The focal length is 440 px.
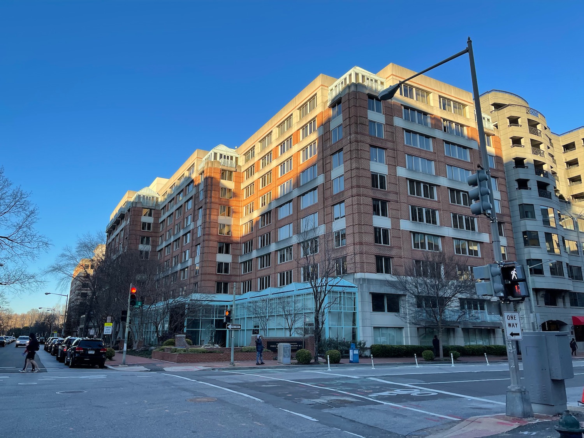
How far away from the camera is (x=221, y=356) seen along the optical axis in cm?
2905

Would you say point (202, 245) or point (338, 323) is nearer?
point (338, 323)

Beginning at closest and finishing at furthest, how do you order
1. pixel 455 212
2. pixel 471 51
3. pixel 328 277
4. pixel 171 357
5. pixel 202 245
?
pixel 471 51, pixel 171 357, pixel 328 277, pixel 455 212, pixel 202 245

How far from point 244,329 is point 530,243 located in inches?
1372

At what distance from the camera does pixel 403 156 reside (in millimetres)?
45281

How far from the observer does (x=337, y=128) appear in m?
45.4

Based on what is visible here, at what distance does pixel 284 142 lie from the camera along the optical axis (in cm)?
5622

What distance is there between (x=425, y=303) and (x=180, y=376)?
24.0 m

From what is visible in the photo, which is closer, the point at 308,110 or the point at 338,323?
the point at 338,323

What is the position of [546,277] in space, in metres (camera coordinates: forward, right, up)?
(50.56, 29.03, -6.66)

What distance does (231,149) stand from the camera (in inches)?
2741

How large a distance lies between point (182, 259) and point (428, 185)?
40.9m

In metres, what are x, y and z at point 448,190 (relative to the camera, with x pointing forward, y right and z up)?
(47.66, 16.85, 3.06)

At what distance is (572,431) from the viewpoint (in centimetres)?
501

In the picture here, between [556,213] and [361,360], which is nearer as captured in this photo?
[361,360]

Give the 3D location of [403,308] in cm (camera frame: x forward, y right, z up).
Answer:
(4047, 1022, -818)

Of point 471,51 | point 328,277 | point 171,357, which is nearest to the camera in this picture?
point 471,51

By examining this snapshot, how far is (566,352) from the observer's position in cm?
1012

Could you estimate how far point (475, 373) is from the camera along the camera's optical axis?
69.6 feet

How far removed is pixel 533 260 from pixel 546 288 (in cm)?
365

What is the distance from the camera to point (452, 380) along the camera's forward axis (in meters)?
17.7

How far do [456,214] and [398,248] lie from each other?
9760 millimetres

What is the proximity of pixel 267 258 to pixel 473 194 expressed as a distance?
46.1 metres
